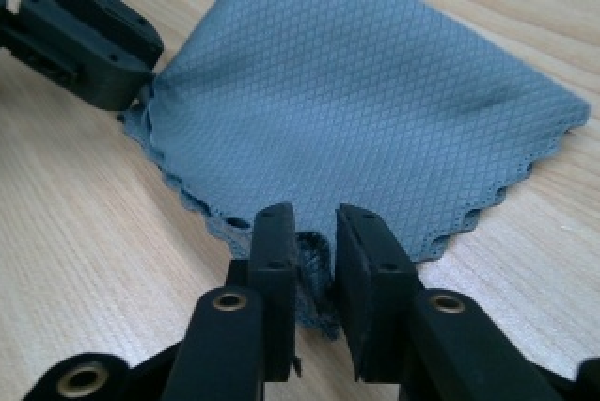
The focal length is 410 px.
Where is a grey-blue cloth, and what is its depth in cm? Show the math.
Position in the image: (330, 102)
Edges: (126, 121), (561, 135)
Size in the image = √((561 - 126)² + (135 - 121)²) = 435 px
Physical size ≈ 14.9 cm
Depth = focal length · physical size / size in the image = 410 · 14.9 / 435 = 14.0 cm
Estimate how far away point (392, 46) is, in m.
0.138
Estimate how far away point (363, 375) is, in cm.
7.6
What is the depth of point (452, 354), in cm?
5.6
